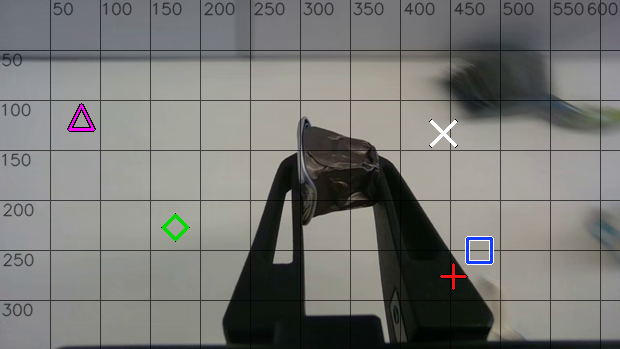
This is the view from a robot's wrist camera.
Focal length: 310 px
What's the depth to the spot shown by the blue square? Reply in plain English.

Looks like 389 millimetres.

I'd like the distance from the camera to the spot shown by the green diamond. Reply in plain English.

Around 320 millimetres.

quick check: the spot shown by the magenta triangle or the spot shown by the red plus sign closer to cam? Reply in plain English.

The spot shown by the red plus sign.

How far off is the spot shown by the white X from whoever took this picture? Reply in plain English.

That's 411 millimetres.

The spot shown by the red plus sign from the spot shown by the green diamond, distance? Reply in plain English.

306 millimetres

